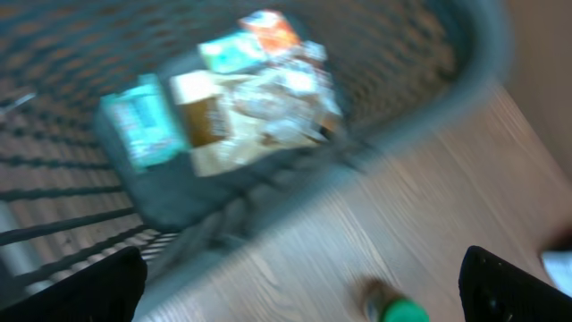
Input: If we only count the gripper's forward direction, how far is the green lid from the fingertips (centimetres)? Format: JSON
Output: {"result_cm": 21}
Input: Report fingertip-to-basket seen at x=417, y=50 range. In centimetres, please. Format: JSON
Output: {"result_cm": 27}
Input: The green lid relative to the end effector axis, up/down, as seen from the wrist camera (centimetres)? Format: JSON Count up as positive.
Output: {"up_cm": -30}
